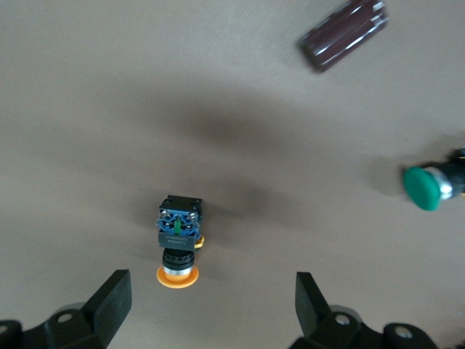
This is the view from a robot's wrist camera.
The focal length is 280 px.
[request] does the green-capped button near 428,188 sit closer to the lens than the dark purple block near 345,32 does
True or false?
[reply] false
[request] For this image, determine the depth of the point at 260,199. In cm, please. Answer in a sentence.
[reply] The range from the camera to the point at 260,199 is 25.9 cm.
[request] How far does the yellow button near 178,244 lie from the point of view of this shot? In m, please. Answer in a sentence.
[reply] Looking through the camera, the yellow button near 178,244 is about 0.243 m away.
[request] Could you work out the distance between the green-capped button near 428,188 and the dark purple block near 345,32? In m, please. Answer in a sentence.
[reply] The 3D distance between the green-capped button near 428,188 and the dark purple block near 345,32 comes to 0.137 m.
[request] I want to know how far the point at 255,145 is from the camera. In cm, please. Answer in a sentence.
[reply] The point at 255,145 lies at roughly 24.2 cm from the camera.
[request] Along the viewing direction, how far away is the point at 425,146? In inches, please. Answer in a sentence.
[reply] From the lens, the point at 425,146 is about 9.3 in away.
